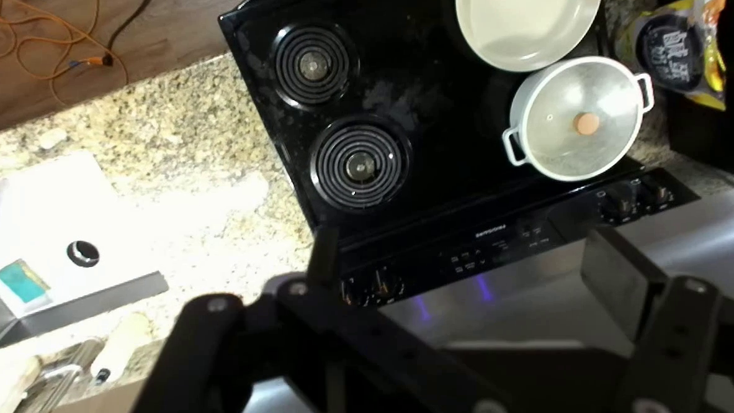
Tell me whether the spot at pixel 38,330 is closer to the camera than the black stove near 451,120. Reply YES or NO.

NO

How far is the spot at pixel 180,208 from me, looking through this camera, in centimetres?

108.8 cm

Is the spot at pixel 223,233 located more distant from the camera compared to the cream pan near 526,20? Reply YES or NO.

YES

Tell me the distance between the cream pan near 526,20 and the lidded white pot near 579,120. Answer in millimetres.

233 mm

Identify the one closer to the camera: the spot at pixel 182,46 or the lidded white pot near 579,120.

the lidded white pot near 579,120

